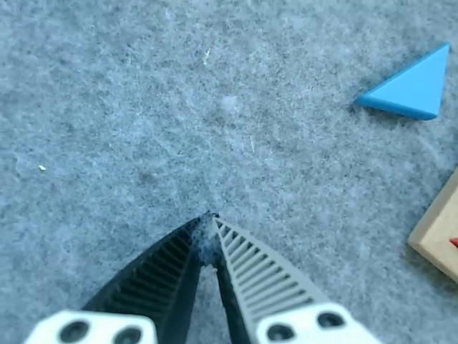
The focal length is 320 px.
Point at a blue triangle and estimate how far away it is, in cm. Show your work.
Location: (411, 93)
Opposite edges: (401, 71), (431, 119)
Size in pixels = sqrt((431 - 401)^2 + (119 - 71)^2) = 57 px
True size: about 2.3 cm
Depth = focal length * true size / size in pixels = 320 * 2.3 / 57 = 12.9 cm
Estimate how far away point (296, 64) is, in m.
0.138
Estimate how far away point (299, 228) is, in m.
0.133
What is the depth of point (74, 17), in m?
0.133
